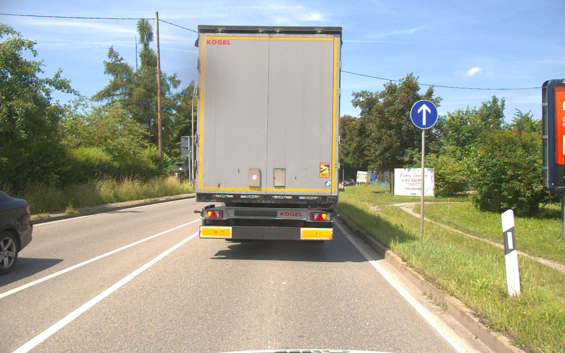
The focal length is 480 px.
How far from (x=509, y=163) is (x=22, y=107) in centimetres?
1762

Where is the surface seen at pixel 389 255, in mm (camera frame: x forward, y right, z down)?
(8760, 1892, 1443)

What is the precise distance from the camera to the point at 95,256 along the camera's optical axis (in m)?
8.68

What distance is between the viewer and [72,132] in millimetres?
21254

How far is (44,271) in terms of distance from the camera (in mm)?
7384

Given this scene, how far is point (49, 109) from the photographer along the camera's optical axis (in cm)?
1648

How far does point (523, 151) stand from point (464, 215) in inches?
130

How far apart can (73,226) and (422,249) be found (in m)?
9.69

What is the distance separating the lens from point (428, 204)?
24.2m

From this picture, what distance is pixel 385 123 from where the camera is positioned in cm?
3554

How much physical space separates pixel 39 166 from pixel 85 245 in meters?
9.39

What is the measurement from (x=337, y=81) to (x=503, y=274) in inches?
165

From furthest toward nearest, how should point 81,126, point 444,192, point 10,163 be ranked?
point 444,192 → point 81,126 → point 10,163

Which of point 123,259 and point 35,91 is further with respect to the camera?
point 35,91

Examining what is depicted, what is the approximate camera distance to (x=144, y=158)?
94.3 feet

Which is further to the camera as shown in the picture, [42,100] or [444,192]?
[444,192]

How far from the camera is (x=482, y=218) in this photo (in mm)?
17885

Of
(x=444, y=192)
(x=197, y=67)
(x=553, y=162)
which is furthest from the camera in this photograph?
(x=444, y=192)

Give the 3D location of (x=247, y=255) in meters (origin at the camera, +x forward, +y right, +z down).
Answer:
(8.92, -0.76, 1.47)

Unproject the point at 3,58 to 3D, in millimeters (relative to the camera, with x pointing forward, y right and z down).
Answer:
(15618, -9332, -3601)

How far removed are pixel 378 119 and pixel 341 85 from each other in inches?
1262

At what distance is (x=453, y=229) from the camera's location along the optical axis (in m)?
14.9

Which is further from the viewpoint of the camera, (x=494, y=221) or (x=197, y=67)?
(x=494, y=221)
